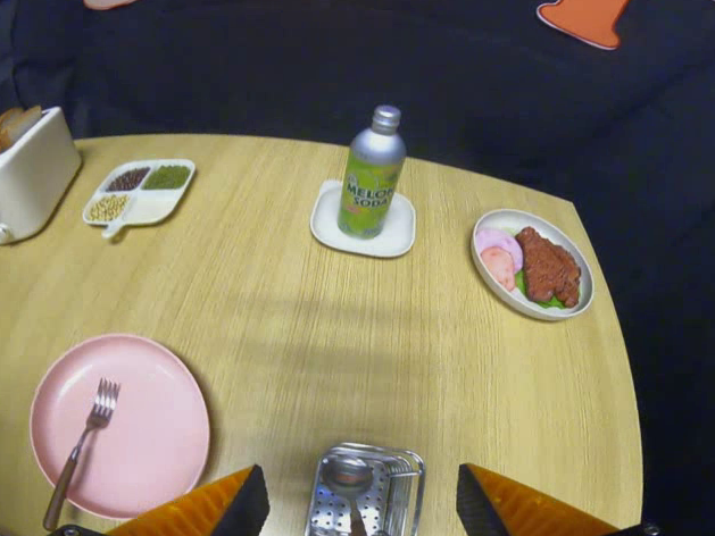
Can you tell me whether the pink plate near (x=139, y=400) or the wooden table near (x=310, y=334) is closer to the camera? The pink plate.
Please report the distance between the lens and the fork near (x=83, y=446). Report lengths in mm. 245 millimeters.
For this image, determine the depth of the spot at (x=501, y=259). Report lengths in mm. 468 millimeters.
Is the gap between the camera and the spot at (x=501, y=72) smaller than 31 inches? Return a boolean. True
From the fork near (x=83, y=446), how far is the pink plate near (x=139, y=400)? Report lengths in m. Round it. 0.09 meters.
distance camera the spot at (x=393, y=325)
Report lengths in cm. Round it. 40 centimeters.
